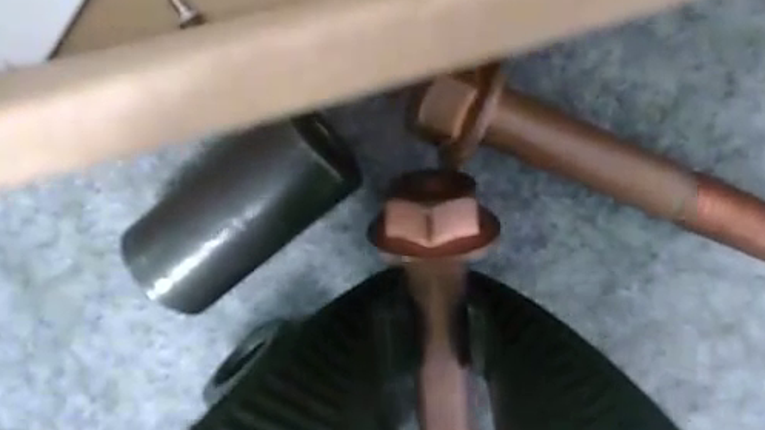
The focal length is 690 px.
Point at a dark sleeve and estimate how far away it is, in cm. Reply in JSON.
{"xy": [237, 210], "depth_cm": 10.2}
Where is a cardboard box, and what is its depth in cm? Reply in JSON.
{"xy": [447, 19], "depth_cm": 4.5}
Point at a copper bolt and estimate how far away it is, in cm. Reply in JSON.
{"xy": [440, 395], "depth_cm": 11.5}
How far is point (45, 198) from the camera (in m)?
0.115
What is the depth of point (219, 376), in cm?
12.4
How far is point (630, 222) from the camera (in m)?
0.125
